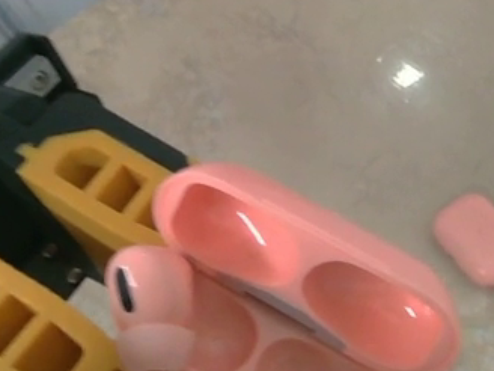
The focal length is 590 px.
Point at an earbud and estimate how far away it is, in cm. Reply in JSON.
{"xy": [148, 278], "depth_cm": 10.2}
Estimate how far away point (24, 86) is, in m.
0.17
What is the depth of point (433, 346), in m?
0.10
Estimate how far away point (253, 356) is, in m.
0.11
